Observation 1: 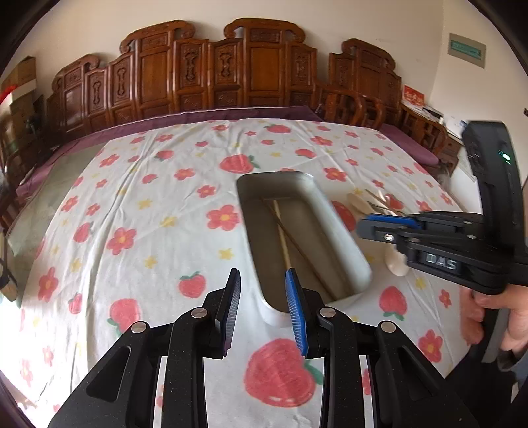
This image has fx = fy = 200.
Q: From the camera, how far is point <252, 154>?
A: 450 millimeters
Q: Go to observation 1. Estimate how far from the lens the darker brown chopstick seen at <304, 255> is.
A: 268 millimeters
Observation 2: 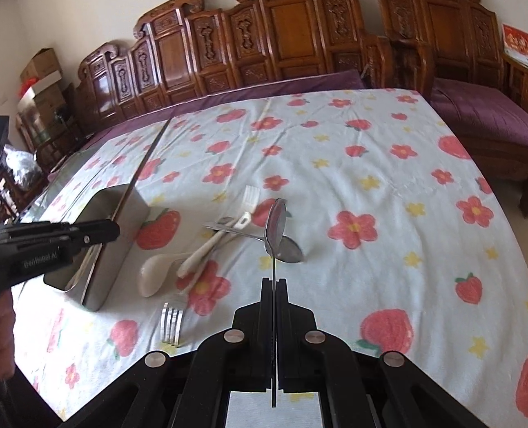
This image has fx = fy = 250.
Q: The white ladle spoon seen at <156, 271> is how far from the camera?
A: 264 millimeters
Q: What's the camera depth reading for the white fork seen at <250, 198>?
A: 350 millimeters
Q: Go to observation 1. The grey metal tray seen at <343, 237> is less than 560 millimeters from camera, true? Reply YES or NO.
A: YES
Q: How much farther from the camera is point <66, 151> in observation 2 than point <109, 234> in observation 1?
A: 1190 millimeters
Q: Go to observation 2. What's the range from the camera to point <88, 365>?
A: 211 millimeters
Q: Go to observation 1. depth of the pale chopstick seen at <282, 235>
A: 289 millimeters
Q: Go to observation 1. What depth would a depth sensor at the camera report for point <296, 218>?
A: 314 millimeters
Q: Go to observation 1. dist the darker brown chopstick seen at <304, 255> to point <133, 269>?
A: 237 millimeters
